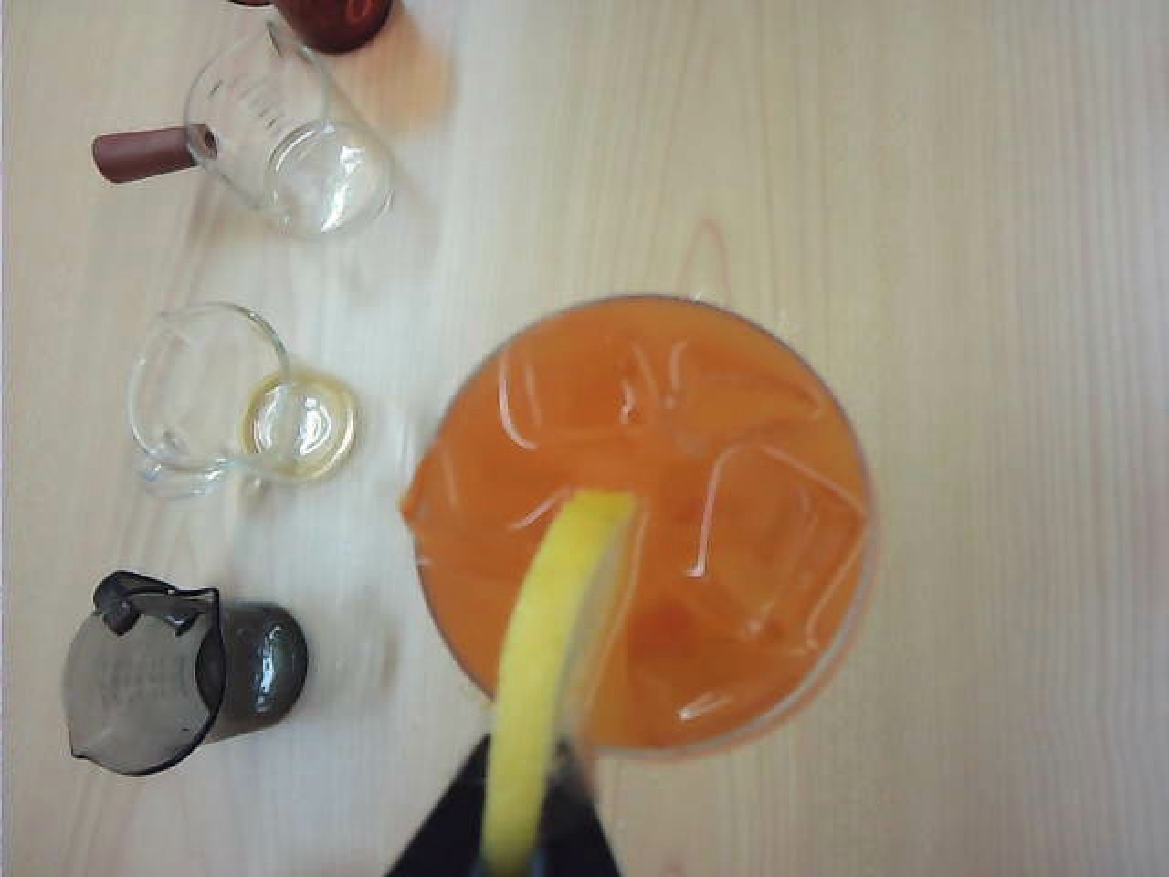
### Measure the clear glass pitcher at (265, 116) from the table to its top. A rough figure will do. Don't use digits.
Forty-five millimetres.

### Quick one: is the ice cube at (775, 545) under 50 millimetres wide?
Yep.

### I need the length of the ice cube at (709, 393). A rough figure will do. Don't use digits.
Eighteen millimetres.

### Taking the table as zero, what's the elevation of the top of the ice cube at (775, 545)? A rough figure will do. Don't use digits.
Two hundred four millimetres.

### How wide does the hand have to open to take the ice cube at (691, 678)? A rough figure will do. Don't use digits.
Eighteen millimetres.

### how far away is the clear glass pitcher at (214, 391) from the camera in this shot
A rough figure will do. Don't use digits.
Three hundred fifty-six millimetres.

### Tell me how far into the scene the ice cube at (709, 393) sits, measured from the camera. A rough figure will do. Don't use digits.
One hundred fourteen millimetres.

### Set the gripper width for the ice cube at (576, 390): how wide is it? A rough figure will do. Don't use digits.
Twenty-two millimetres.

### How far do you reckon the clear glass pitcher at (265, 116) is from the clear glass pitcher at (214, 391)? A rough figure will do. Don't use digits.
One hundred twenty-five millimetres.

